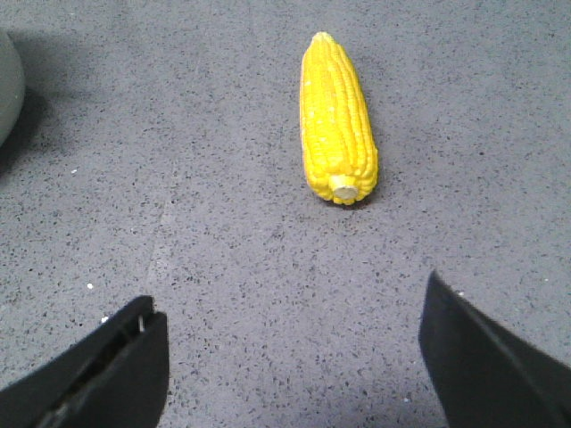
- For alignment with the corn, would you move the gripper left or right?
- right
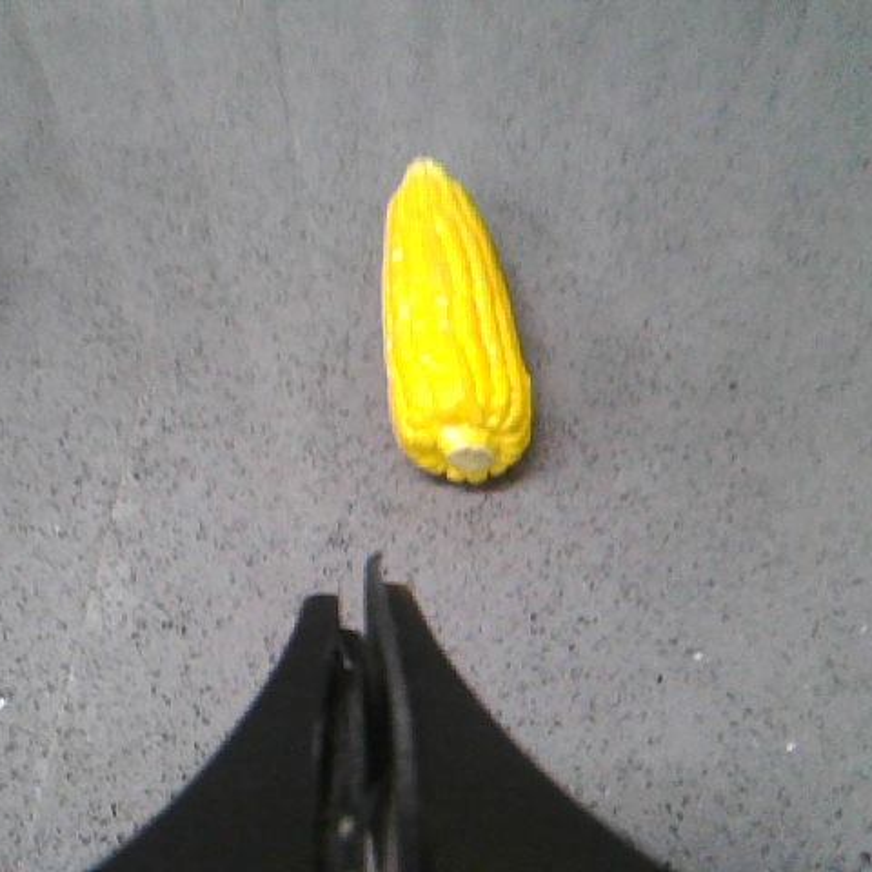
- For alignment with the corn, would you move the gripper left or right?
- right
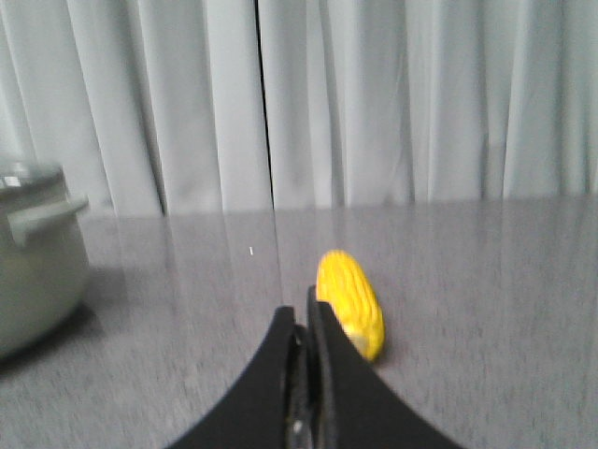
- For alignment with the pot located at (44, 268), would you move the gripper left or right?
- left
